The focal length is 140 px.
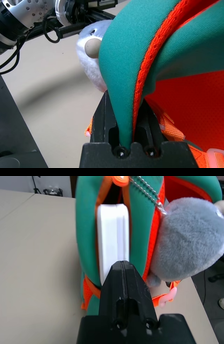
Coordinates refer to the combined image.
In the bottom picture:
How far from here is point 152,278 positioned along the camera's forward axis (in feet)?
0.517

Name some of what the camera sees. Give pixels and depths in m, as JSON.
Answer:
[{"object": "hard white case", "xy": [113, 239], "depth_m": 0.130}]

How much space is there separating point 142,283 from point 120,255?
0.051 meters

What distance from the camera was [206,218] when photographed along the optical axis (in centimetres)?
11.3

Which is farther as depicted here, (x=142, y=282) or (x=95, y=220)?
(x=95, y=220)

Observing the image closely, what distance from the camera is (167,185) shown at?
145mm

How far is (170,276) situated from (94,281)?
8.2 cm

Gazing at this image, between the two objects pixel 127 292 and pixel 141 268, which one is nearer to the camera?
pixel 127 292

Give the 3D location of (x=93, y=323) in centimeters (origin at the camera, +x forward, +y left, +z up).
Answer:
(6.2, 0.9, -2.9)

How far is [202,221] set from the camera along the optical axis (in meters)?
0.113

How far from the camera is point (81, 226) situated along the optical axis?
13.7 centimetres

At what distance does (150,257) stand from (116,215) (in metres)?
0.054

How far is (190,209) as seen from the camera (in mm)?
118

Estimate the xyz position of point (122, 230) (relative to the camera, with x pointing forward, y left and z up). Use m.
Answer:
(0.129, -0.009, 0.028)

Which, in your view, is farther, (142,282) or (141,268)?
(141,268)

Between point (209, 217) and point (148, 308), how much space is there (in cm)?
9.6

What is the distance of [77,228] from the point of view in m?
0.140

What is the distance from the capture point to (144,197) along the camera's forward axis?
122mm
